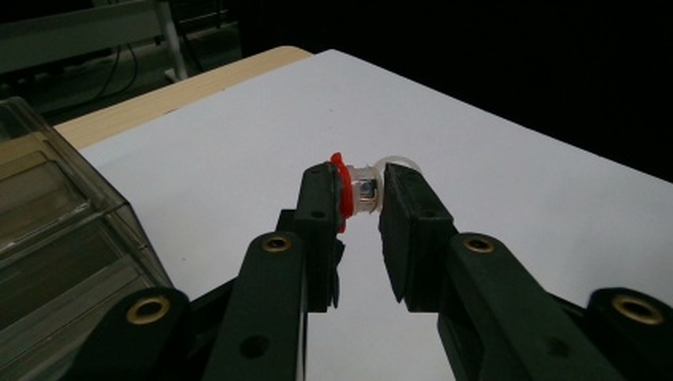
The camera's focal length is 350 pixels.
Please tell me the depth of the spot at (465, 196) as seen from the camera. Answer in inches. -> Close to 12.1 inches.
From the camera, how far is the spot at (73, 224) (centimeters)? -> Somewhere near 13.6 centimeters.
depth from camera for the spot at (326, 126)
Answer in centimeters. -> I'd say 37.6 centimeters.
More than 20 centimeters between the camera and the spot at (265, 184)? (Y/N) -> Y.
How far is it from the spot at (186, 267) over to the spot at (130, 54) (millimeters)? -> Roughly 2133 millimeters in a straight line.
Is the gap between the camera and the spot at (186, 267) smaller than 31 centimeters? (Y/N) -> Y.
